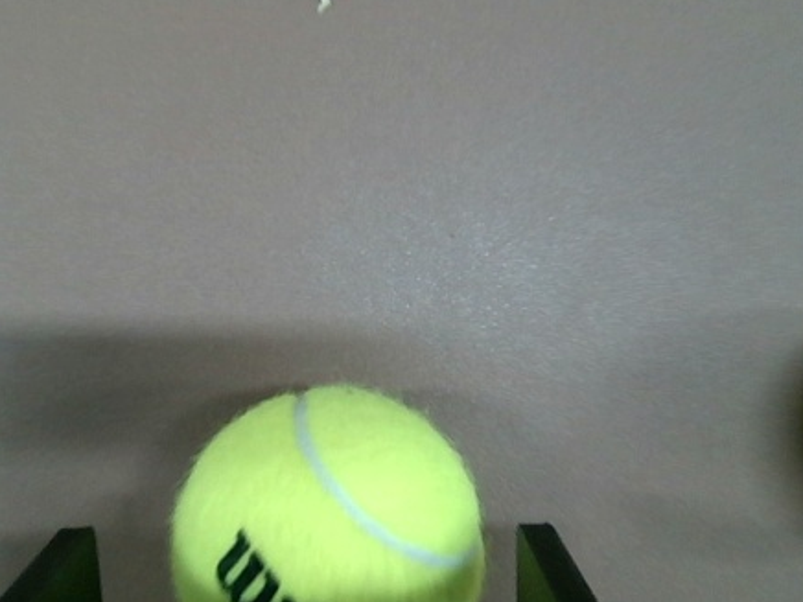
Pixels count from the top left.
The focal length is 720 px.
For the fingertips to meet the yellow-green tennis ball at (328, 529), what sideways, vertical and forward/back shift is required? In inches, please. Number only. Use signs: + is right and down and forward.
[+0.2, -0.8, -1.3]
